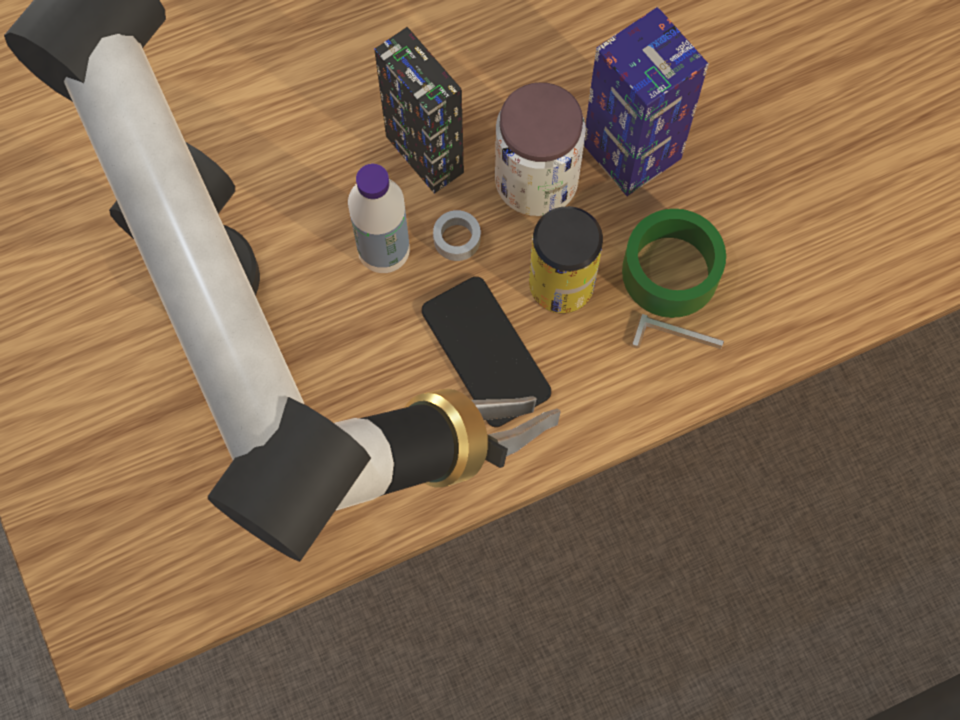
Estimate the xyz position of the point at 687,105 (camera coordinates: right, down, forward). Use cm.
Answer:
(19.8, -24.3, 141.9)

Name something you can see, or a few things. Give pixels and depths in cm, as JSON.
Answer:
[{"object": "phone", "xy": [484, 345], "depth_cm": 147.5}, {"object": "box", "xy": [421, 109], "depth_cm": 137.9}]

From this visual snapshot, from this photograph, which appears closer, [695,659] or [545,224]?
[545,224]

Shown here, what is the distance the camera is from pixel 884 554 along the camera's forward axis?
2.346 metres

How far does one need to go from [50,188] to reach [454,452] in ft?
2.186

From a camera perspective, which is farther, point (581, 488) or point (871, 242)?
point (581, 488)

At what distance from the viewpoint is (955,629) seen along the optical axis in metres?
2.309

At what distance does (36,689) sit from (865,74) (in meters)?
1.530

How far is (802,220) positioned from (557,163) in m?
0.283

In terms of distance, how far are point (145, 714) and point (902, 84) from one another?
1.448m

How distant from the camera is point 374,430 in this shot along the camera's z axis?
1.036 m

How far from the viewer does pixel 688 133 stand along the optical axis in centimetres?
149.2

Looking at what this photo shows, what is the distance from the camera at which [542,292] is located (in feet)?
4.776

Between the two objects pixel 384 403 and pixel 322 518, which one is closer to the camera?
pixel 322 518

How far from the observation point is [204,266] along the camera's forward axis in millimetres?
996

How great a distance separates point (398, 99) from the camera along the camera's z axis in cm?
142.4

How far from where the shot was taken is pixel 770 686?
2.282m

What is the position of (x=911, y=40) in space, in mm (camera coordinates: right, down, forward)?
(463, -343, 1592)
